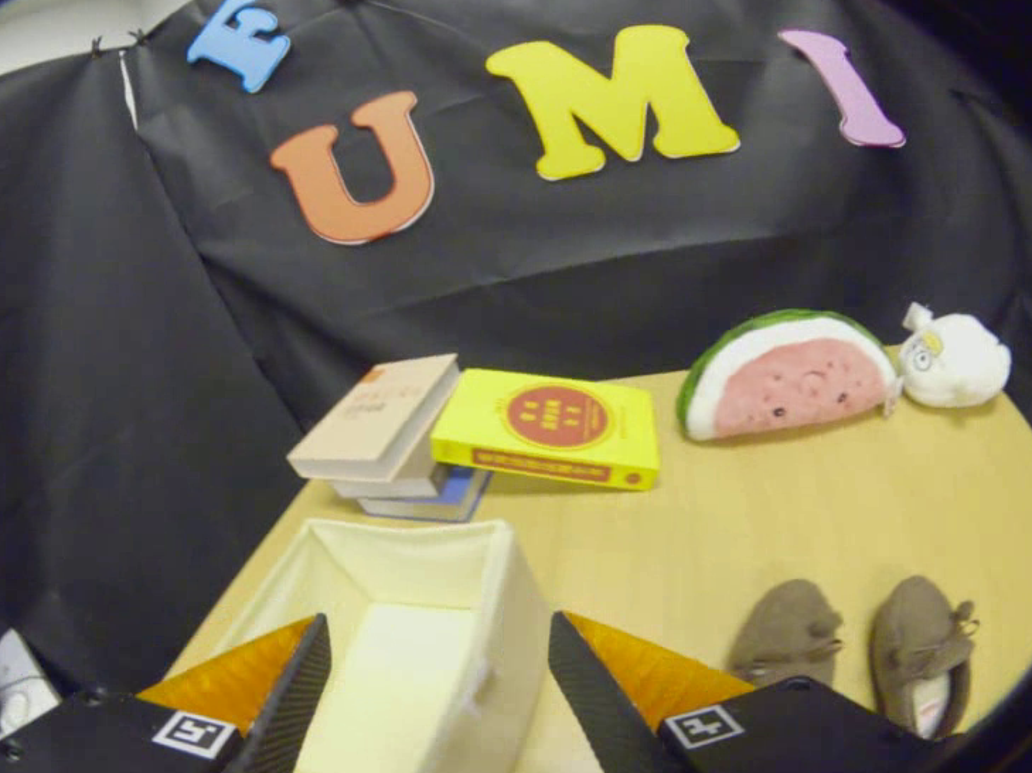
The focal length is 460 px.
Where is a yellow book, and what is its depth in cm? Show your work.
Location: (558, 428)
Edge pixels: (442, 412), (657, 442)
Apparent span = sqrt((657 - 442)**2 + (442 - 412)**2) = 217 px
Physical span ~ 25.7 cm
Depth = focal length * physical span / apparent span = 460 * 25.7 / 217 = 54.5 cm
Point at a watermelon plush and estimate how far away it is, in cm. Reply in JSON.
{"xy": [797, 371], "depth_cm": 41.2}
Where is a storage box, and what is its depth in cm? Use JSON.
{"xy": [426, 595], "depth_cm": 38.1}
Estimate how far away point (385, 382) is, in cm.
70.5
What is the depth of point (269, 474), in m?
1.050
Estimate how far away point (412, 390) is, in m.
0.642
